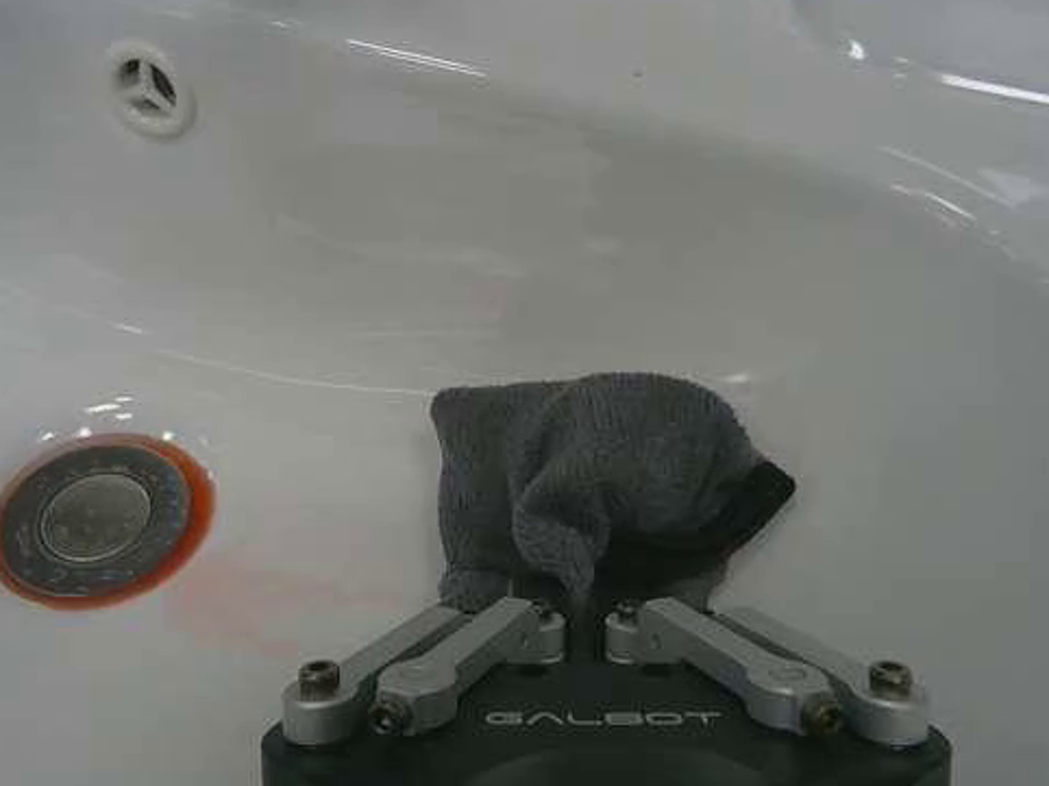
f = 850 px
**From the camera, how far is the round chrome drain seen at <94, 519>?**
27.3 cm

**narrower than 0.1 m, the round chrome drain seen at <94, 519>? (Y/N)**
Y

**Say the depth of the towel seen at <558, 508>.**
18.4 cm

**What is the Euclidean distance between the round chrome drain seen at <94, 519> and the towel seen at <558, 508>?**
17.3 cm

